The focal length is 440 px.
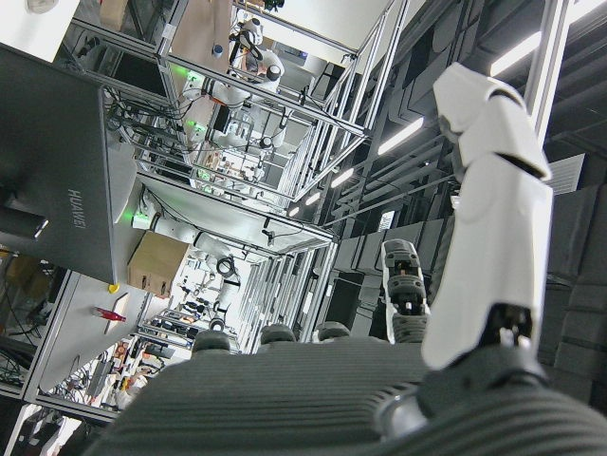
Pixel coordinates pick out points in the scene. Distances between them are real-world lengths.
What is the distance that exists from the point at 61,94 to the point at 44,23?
738mm

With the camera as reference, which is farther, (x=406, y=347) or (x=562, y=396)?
(x=406, y=347)

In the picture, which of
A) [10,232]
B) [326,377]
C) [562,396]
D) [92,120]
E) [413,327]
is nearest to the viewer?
[562,396]

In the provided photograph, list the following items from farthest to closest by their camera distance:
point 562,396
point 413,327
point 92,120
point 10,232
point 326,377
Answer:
point 10,232 > point 92,120 > point 413,327 > point 326,377 > point 562,396

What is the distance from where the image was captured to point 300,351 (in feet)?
0.349

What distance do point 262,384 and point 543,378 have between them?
54mm

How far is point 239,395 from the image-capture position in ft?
0.293

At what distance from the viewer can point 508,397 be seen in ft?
0.238

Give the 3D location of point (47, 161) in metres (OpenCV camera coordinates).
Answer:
(-0.406, -0.111, 0.693)

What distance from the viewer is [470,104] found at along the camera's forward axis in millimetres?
122

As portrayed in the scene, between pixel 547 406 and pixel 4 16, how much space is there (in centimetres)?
124.9

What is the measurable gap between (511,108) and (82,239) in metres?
0.915

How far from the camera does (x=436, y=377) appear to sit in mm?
87

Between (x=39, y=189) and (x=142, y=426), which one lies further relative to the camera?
(x=39, y=189)

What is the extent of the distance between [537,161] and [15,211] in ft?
2.776

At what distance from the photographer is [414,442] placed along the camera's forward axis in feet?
0.245

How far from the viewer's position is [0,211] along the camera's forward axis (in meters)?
0.703

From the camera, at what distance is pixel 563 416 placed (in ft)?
0.231

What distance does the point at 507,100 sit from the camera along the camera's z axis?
114 millimetres

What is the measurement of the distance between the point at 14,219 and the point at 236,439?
0.816 m

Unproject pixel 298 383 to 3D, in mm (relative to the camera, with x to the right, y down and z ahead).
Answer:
(-1, 32, 93)

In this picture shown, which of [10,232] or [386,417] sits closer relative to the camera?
[386,417]

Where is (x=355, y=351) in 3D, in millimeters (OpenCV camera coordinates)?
(12, 29, 106)
